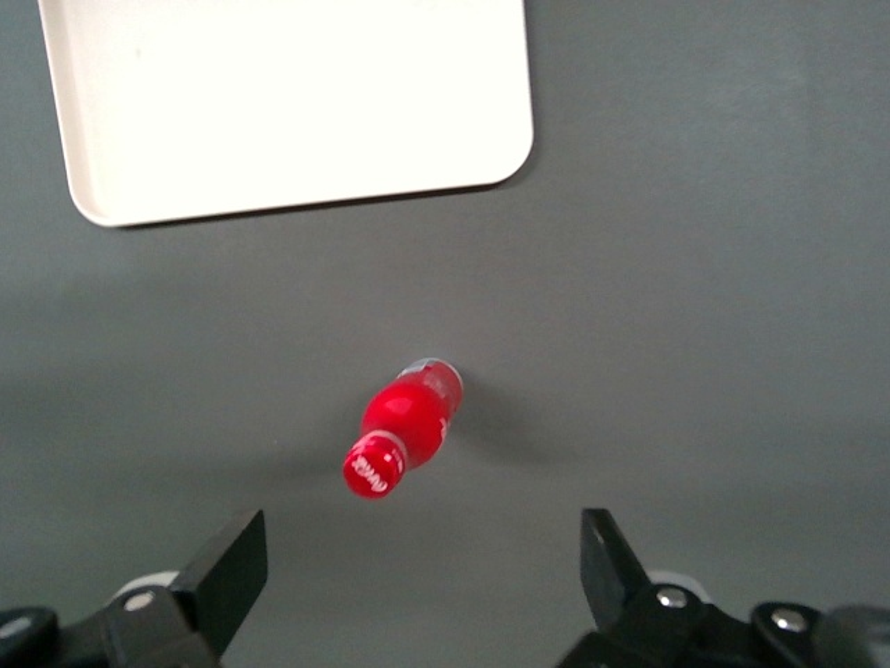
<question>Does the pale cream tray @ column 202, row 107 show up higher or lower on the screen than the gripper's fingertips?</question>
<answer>higher</answer>
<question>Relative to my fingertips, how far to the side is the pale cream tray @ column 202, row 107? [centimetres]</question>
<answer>19.2 left</answer>
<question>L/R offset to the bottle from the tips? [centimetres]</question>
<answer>1.6 left</answer>
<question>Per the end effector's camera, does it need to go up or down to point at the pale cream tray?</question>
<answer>up</answer>
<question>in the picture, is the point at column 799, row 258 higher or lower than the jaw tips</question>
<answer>higher</answer>
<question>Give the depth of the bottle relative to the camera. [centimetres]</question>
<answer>30.0</answer>
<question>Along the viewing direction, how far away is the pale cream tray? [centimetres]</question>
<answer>42.6</answer>
